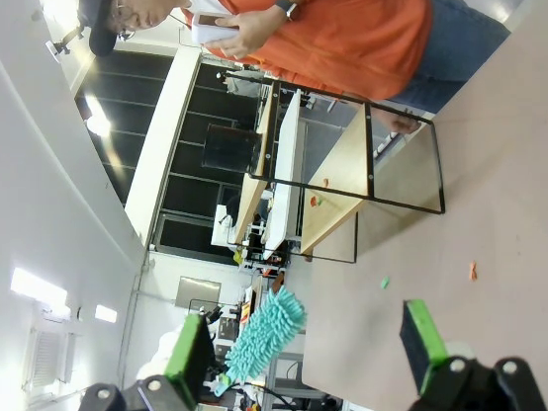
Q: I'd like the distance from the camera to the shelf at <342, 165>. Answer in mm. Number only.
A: 696
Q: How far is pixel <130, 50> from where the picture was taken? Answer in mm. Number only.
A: 4734
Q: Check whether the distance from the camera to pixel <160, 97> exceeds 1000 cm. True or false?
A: false
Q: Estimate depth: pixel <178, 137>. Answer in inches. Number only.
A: 189.2
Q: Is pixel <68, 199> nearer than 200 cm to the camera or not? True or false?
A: false
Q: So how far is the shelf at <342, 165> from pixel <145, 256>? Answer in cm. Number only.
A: 451.9
